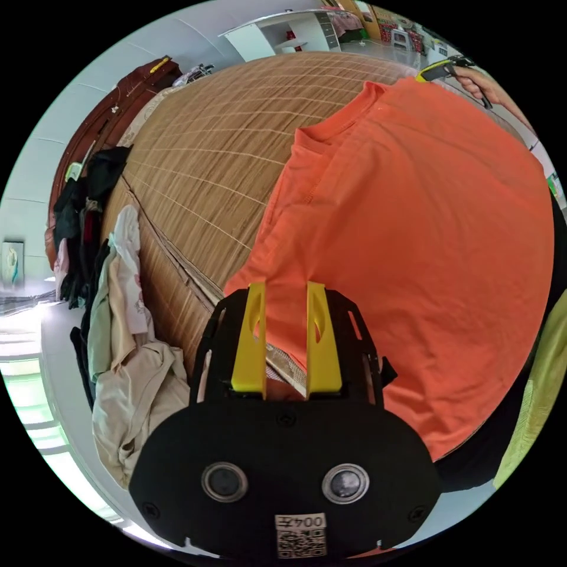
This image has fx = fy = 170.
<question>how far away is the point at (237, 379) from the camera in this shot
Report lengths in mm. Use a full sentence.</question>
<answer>The camera sees the point at (237, 379) at a depth of 63 mm.</answer>
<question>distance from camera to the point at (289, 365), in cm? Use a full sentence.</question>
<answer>The camera sees the point at (289, 365) at a depth of 23.1 cm.</answer>
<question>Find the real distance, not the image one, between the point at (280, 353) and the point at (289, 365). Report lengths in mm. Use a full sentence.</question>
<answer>In the real scene, the point at (280, 353) and the point at (289, 365) are separated by 23 mm, point to point.</answer>
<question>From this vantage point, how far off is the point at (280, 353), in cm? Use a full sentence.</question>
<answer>From the viewpoint of this photo, the point at (280, 353) is 23.7 cm away.</answer>
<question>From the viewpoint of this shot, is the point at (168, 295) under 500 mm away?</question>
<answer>yes</answer>
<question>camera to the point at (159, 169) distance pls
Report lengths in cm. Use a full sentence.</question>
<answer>Seen from the camera, the point at (159, 169) lies at a depth of 39.5 cm.</answer>
